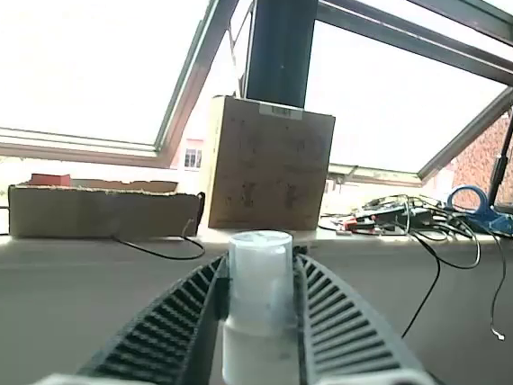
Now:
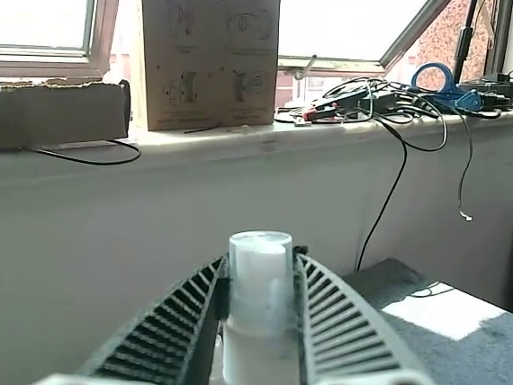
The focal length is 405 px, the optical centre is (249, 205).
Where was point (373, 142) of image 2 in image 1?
[408, 255]
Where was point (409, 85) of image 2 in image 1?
[445, 203]
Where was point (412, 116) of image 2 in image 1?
[447, 234]
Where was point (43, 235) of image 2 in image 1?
[110, 311]
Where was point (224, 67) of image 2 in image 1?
[279, 180]
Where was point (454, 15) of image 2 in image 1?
[491, 141]
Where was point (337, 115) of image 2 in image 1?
[375, 227]
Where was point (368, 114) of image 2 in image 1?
[405, 229]
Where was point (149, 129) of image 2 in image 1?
[209, 226]
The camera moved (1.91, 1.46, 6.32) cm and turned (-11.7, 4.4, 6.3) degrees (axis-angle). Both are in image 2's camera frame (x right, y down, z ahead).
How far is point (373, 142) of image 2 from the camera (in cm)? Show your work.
In image 1: (408, 255)
Lens distortion: small
Corrected for the turn = (408, 255) rotated by (11.7, -4.4, -6.3) degrees = (373, 156)
Parallax in y = 156 - 142 = 14 px
Pixels from centre = 156 - 205 = -49 px
Depth = (focal length * move down - pixels from centre * move ahead) / parallax = (405 * 1.46 - (-49) * 6.32) / 14 = (591.3 - (-309.68)) / 14 = 900.98 / 14 = 64.4 cm
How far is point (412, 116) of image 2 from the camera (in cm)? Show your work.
In image 1: (447, 234)
Lens distortion: small
Corrected for the turn = (447, 234) rotated by (11.7, -4.4, -6.3) degrees = (409, 132)
Parallax in y = 132 - 116 = 16 px
Pixels from centre = 132 - 205 = -73 px
Depth = (focal length * move down - pixels from centre * move ahead) / parallax = (405 * 1.46 - (-73) * 6.32) / 16 = (591.3 - (-461.36)) / 16 = 1052.66 / 16 = 65.8 cm
